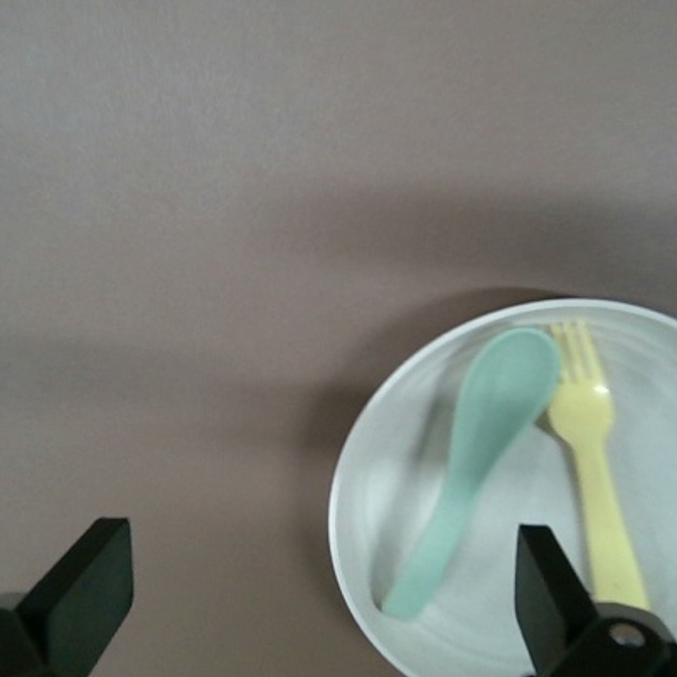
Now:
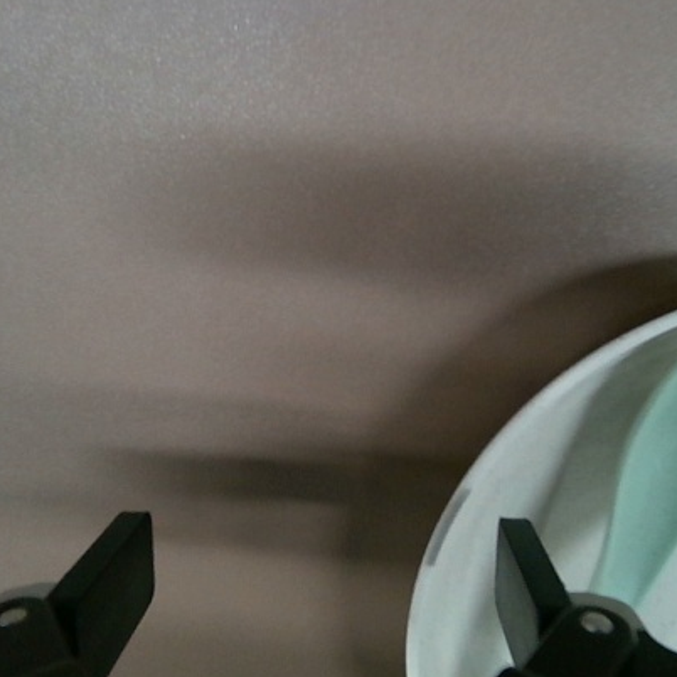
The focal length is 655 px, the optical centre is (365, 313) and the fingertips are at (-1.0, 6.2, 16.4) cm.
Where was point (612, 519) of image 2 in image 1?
[450, 452]
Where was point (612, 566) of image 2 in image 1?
[452, 480]
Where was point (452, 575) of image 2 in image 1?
[355, 487]
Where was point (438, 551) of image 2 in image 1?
[345, 465]
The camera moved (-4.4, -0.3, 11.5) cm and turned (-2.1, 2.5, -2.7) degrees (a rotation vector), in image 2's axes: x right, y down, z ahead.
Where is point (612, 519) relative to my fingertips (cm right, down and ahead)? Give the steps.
Match in image 1: (450, 452)
Lens distortion: small
Without the rotation = (450, 452) rotated by (2.1, -2.5, 2.7) degrees = (415, 430)
Disparity in x = 415 - 612 = -197 px
Pixels from centre = 415 - 365 = 50 px
Depth = (focal length * move right - pixels from centre * move ahead) / disparity = (655 * (-4.4) - 50 * 11.5) / (-197) = (-2882 - 575) / (-197) = -3457 / (-197) = 17.5 cm
Right of the camera = (x - centre x) * depth / focal length = (612 - 365) * 17.5 / 655 = 6.6 cm
Down from the camera = (y - centre y) * depth / focal length = (519 - 313) * 17.5 / 655 = 5.5 cm
From the fingertips = (right, down, depth) - fingertips = (6.6, 5.5, 17.5) - (-1.0, 6.2, 16.4) = (7.6, -0.7, 1.1) cm
Between the fingers? no
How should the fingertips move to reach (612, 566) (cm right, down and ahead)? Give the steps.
Match in image 1: (452, 480)
Lens distortion: small
Without the rotation = (452, 480) rotated by (2.1, -2.5, 2.7) degrees = (415, 457)
Disparity in x = 415 - 612 = -197 px
Pixels from centre = 415 - 365 = 50 px
Depth = (focal length * move right - pixels from centre * move ahead) / disparity = (655 * (-4.4) - 50 * 11.5) / (-197) = (-2882 - 575) / (-197) = -3457 / (-197) = 17.5 cm
Right of the camera = (x - centre x) * depth / focal length = (612 - 365) * 17.5 / 655 = 6.6 cm
Down from the camera = (y - centre y) * depth / focal length = (566 - 313) * 17.5 / 655 = 6.8 cm
From the fingertips = (right, down, depth) - fingertips = (6.6, 6.8, 17.5) - (-1.0, 6.2, 16.4) = (7.6, 0.6, 1.1) cm
Between the fingers? no
